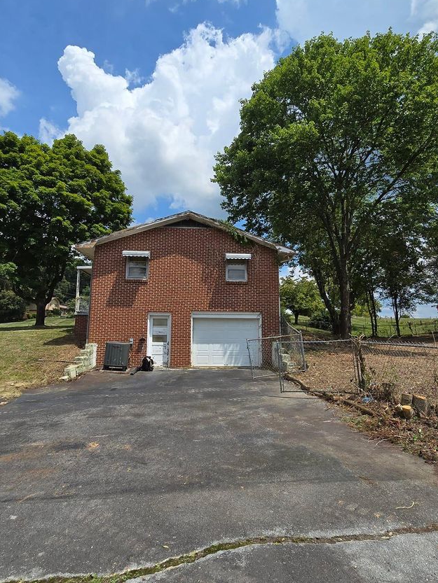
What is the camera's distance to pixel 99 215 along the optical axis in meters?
22.0

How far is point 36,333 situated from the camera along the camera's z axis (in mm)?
17849

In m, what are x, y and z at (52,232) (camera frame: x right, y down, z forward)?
(-9.68, -3.51, 19.87)

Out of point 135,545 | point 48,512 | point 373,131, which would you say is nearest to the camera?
point 135,545

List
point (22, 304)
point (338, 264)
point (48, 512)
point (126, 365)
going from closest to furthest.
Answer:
point (48, 512), point (126, 365), point (338, 264), point (22, 304)

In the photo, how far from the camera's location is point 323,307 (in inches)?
1467

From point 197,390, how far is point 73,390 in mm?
3395

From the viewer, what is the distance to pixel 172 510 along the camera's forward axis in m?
3.46

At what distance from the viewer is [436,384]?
6336mm

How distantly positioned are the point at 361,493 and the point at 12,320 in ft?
155

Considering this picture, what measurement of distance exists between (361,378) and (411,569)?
17.9 ft

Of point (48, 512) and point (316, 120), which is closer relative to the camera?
point (48, 512)

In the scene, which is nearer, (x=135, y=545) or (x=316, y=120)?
(x=135, y=545)

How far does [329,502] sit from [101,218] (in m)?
21.6

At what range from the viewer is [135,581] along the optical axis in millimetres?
2536

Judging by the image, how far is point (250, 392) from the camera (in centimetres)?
917

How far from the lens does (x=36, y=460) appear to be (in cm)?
477

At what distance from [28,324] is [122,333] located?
19084mm

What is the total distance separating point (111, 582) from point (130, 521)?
30.3 inches

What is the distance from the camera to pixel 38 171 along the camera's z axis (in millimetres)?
20042

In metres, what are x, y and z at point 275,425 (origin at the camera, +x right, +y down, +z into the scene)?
(0.98, 2.33, 6.22)

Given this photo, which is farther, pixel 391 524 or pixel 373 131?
pixel 373 131

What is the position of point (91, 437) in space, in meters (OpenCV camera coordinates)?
(-2.06, 2.34, 5.66)
